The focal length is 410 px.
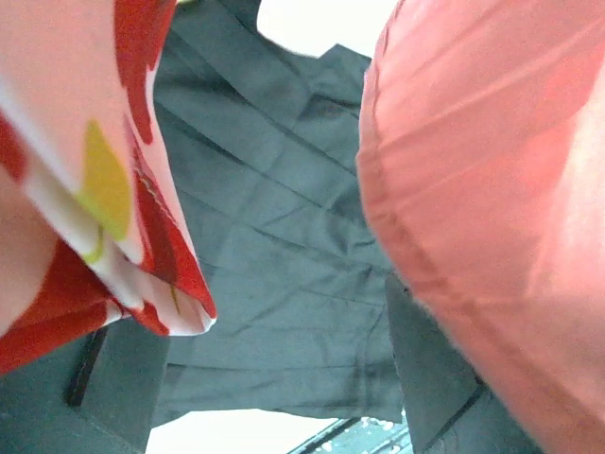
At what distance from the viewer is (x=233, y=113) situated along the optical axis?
363mm

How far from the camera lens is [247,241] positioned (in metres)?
0.391

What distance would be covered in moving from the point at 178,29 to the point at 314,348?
0.328m

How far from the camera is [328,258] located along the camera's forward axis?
0.416 m

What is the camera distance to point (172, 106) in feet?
1.179

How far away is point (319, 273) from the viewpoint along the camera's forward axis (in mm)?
414

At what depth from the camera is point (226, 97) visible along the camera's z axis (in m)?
0.361

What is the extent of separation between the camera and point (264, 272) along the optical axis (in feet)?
1.313

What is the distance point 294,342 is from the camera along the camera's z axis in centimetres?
42.0

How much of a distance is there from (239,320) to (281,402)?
10.2 centimetres

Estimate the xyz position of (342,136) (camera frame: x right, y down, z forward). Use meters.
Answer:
(0.035, -0.080, 0.364)

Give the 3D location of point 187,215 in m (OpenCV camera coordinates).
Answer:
(-0.108, -0.011, 0.381)

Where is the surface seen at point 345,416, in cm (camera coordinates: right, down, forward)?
(4.6, 20.2, 43.4)

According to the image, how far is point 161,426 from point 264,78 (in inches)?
14.74

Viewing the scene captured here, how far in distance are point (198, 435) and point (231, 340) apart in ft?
0.422

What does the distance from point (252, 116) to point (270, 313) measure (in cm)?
19.1

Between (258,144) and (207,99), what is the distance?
2.36 inches

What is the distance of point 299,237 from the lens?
1.326 feet
